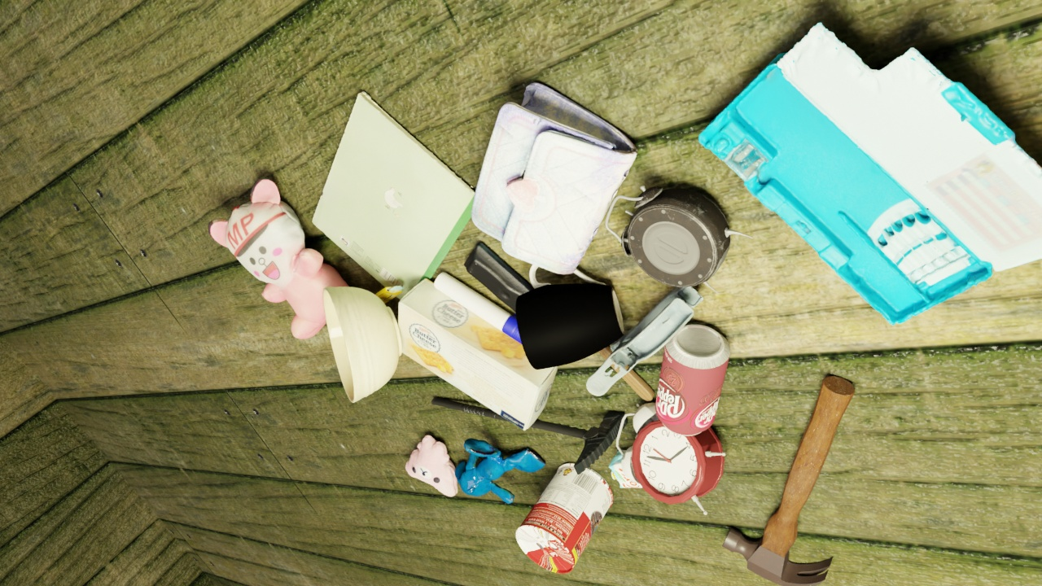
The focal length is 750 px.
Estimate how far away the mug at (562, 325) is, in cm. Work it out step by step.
Edge pixels: (517, 325), (622, 325)
Physical size ≈ 11.2 cm
Size in the image = 622 − 517 = 105 px
Distance = focal length × physical size ÷ size in the image = 750 × 11.2 ÷ 105 = 80.0 cm
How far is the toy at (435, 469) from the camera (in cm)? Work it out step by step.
Edge pixels: (406, 462), (458, 491)
Physical size ≈ 9.4 cm
Size in the image = √((458 − 406)² + (491 − 462)²) = 60 px
Distance = focal length × physical size ÷ size in the image = 750 × 9.4 ÷ 60 = 117.5 cm
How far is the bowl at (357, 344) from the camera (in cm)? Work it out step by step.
Edge pixels: (329, 287), (357, 401)
Physical size ≈ 15.1 cm
Size in the image = √((357 − 329)² + (401 − 287)²) = 117 px
Distance = focal length × physical size ÷ size in the image = 750 × 15.1 ÷ 117 = 96.8 cm
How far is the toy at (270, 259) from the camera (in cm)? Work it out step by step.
Edge pixels: (232, 211), (326, 324)
Physical size ≈ 20.3 cm
Size in the image = √((326 − 232)² + (324 − 211)²) = 147 px
Distance = focal length × physical size ÷ size in the image = 750 × 20.3 ÷ 147 = 103.6 cm
